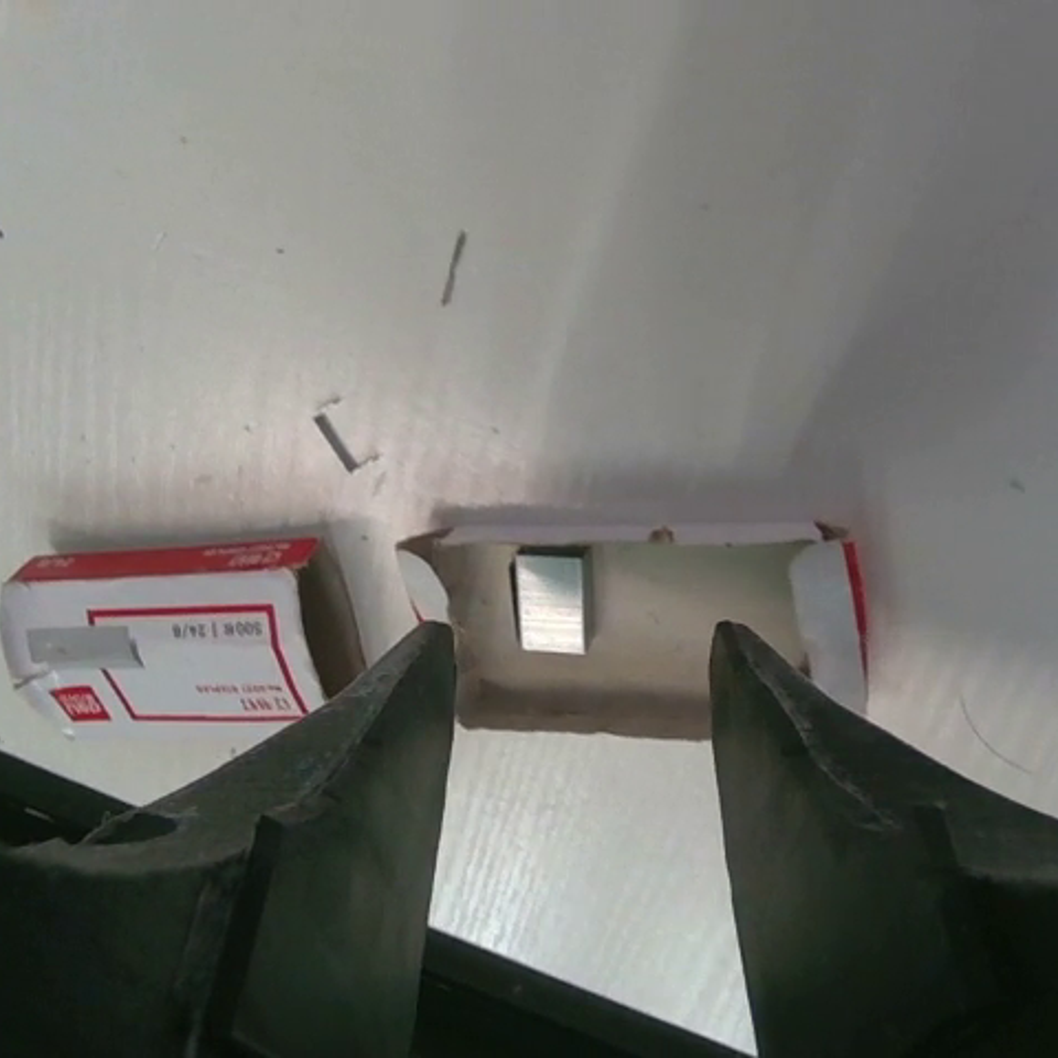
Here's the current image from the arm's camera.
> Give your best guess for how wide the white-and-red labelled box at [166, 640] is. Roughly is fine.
4 cm
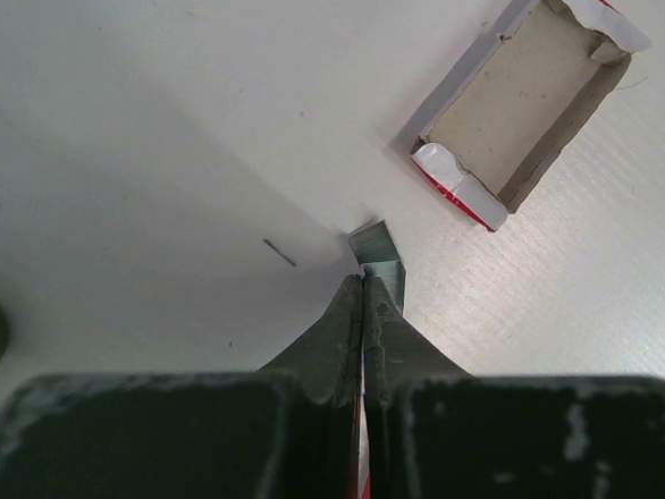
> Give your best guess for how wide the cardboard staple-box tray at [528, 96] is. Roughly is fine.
4 cm
